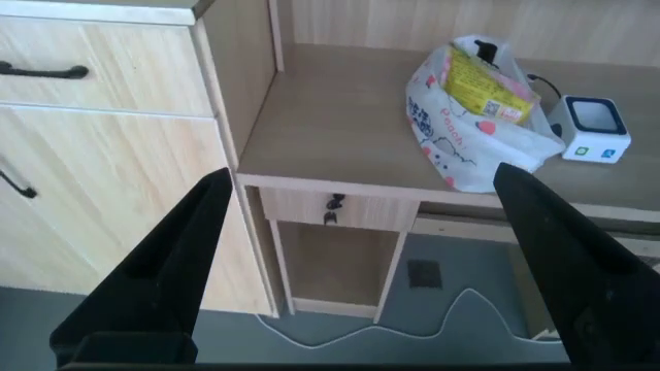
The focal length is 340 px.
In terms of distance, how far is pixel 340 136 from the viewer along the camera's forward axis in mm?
571

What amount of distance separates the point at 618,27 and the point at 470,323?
31.13 inches

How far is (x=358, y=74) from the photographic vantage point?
0.685m

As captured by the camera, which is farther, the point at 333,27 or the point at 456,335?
the point at 456,335

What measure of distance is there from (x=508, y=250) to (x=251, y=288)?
84.3cm

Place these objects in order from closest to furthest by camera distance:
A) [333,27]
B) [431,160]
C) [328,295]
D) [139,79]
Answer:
1. [139,79]
2. [431,160]
3. [333,27]
4. [328,295]

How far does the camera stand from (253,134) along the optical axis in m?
0.569

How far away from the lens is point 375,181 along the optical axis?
1.686ft

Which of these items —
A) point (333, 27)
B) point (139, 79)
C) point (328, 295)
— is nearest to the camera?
point (139, 79)

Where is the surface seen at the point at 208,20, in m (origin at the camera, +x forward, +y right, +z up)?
(0.374, -0.134, 0.195)

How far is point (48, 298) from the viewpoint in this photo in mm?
962

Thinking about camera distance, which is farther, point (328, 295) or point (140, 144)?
point (328, 295)

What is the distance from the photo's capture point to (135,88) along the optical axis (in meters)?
0.417

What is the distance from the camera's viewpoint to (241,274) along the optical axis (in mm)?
753

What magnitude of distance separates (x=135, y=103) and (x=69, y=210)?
0.330 metres

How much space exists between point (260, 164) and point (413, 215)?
0.265 metres

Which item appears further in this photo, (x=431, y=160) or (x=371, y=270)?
(x=371, y=270)

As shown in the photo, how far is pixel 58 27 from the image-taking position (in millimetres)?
367

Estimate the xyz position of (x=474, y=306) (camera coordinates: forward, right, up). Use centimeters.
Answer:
(101.1, 43.3, -33.1)

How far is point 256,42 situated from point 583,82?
65.7 centimetres

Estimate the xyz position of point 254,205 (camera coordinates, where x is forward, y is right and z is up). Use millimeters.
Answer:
(602, -133, -19)

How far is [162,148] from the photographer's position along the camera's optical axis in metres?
0.489

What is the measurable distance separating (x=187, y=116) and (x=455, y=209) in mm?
445
